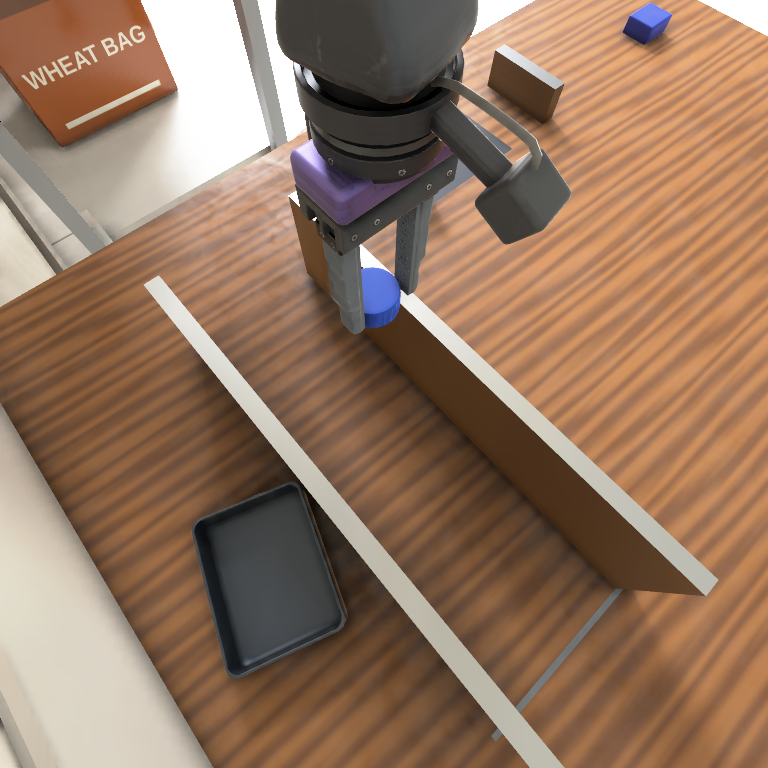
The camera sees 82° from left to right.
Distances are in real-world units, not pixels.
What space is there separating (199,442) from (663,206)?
64.0 cm

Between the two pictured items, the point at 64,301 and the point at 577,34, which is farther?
the point at 577,34

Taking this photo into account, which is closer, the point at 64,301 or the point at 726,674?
the point at 726,674

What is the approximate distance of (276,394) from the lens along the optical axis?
471 millimetres

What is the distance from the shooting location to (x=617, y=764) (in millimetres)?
351

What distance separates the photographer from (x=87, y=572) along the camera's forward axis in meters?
0.386

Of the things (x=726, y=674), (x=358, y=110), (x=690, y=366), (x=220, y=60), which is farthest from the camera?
(x=220, y=60)

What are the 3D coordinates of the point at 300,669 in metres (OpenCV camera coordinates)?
(-0.071, 0.243, 0.374)

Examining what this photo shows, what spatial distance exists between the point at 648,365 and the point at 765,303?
0.178 m

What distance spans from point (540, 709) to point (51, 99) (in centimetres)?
129.8

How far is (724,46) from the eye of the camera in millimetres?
709

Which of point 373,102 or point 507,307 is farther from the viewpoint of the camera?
point 507,307

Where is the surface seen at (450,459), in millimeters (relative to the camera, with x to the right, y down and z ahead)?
(67, 76, 445)

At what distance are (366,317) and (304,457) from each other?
115 mm

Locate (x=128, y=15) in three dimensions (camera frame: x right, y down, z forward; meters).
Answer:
(-0.518, -0.747, 0.892)

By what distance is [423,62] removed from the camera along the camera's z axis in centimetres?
15.2

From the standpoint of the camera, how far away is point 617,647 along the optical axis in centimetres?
38.3

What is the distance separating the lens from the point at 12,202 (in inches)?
55.59

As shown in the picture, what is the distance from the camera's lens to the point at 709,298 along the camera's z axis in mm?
523

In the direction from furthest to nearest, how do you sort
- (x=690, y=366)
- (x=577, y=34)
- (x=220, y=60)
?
(x=220, y=60), (x=577, y=34), (x=690, y=366)

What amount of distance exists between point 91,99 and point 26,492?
0.959 metres

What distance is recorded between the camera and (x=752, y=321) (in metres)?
0.511

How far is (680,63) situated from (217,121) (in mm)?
918
